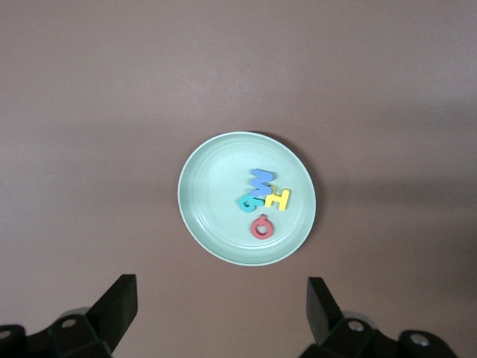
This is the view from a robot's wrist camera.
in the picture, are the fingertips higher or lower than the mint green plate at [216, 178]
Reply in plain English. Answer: The fingertips are lower in the picture.
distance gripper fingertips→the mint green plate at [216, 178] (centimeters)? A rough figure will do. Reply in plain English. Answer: The mint green plate lies roughly 28 centimeters from the fingertips.
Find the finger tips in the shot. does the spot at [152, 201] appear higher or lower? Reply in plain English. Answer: The spot at [152, 201] is higher in the shot.
